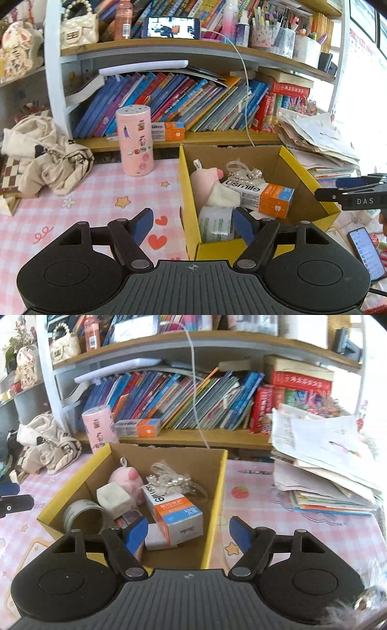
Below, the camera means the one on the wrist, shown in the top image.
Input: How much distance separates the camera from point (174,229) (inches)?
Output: Approximately 12.8in.
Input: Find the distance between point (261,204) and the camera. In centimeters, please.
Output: Approximately 32.1cm.
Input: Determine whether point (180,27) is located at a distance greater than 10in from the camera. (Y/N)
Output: Y.
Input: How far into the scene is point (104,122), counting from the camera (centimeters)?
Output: Approximately 50.0cm.
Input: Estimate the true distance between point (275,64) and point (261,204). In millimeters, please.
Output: Approximately 518mm.
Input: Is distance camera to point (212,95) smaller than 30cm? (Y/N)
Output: N.
